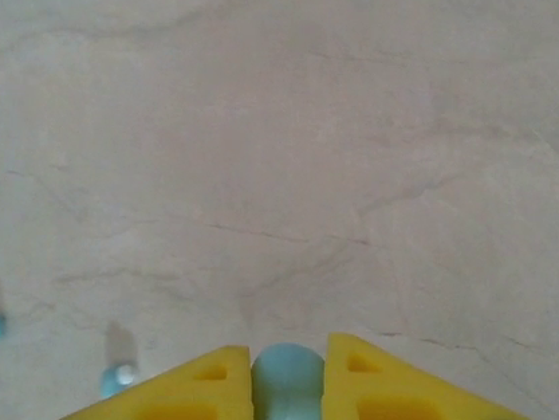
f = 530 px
**Question:** Does the camera see the spot at (x=79, y=336) at a greater distance than the tiny blue earbud seen at (x=287, y=419)? Return a boolean.
**Answer:** True

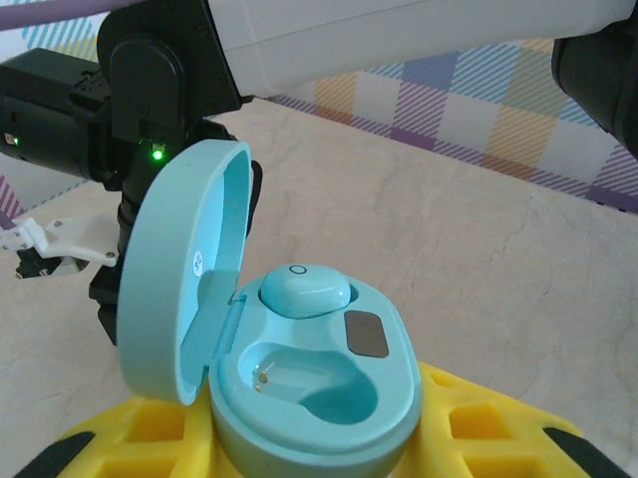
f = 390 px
**Question:** Does the camera see the lid seen at (x=170, y=300) at a greater distance than the spot at (x=117, y=172)? Return a boolean.
**Answer:** False

